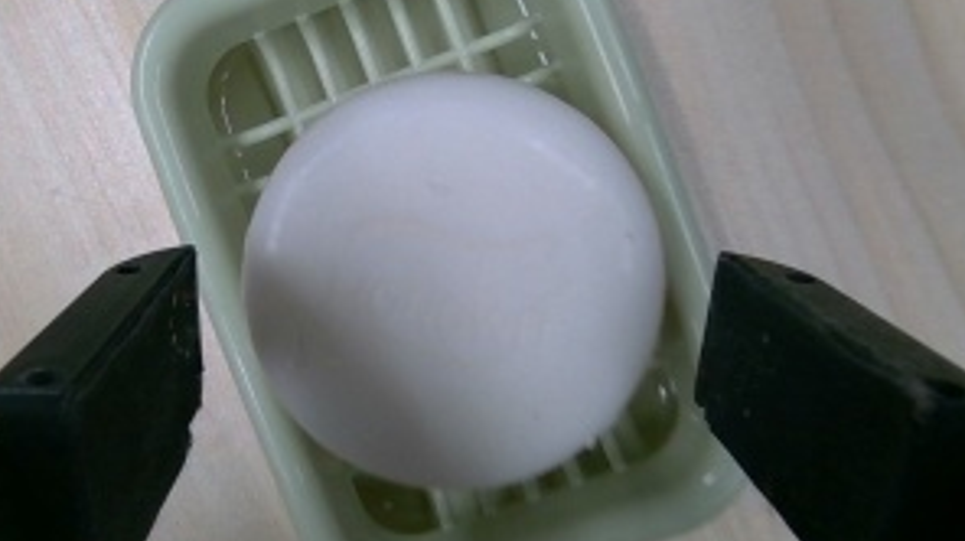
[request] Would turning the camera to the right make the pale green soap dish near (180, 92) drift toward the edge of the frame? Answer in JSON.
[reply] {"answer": "yes"}
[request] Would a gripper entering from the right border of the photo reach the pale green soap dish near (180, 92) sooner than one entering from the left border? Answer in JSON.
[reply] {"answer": "no"}
